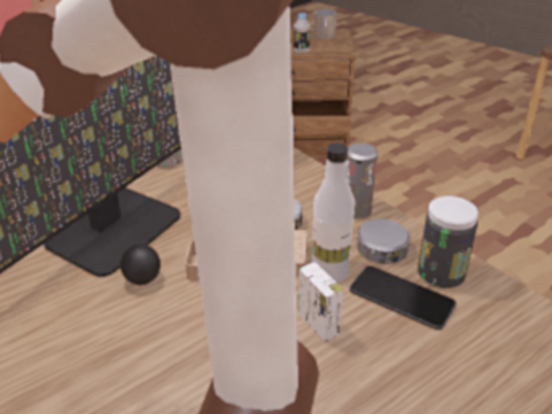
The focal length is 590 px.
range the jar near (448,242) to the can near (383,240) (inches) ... 4.8
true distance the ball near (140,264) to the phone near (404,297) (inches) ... 16.0
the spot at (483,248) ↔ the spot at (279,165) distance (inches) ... 71.0
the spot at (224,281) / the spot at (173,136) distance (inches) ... 28.2
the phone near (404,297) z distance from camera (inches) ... 36.9
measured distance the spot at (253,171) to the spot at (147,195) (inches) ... 30.8
